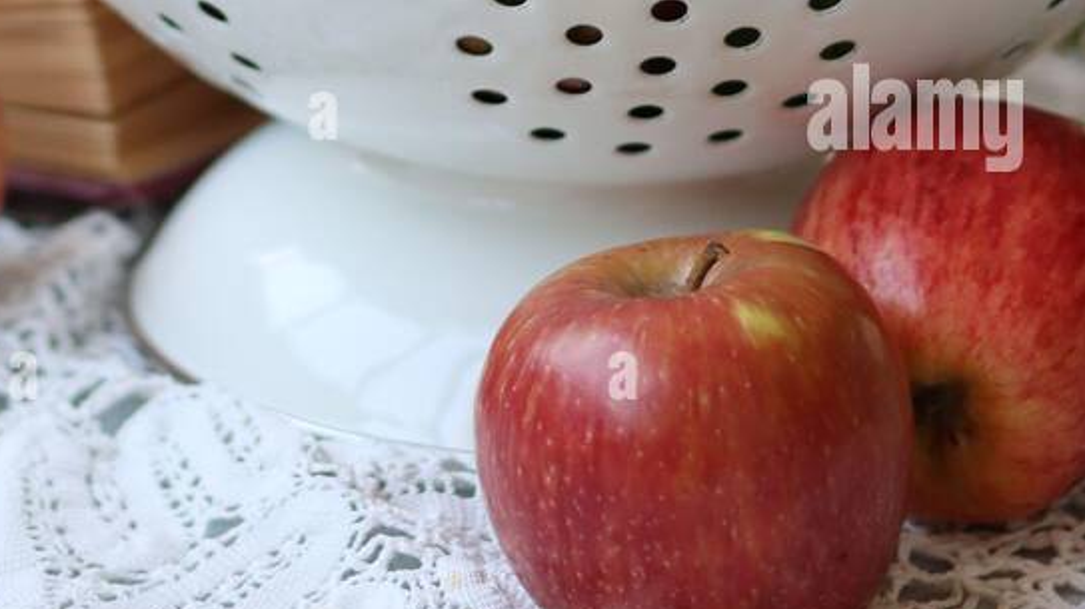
Query: Compute the norm of the vector from the apple on tablecloth at (694, 448) to the colander pedestal base at (384, 274).
Result: 12.2cm.
Query: Which is closest to the camera between the apple on tablecloth at (694, 448) and the colander pedestal base?
Result: The apple on tablecloth.
Query: How much distance lies between the point at (898, 92) and the point at (116, 154), point to point?
Result: 19.3cm.
Query: From the camera's viewpoint, is the point at (116, 154) closer in than the point at (898, 92)? Return a boolean.
Result: False
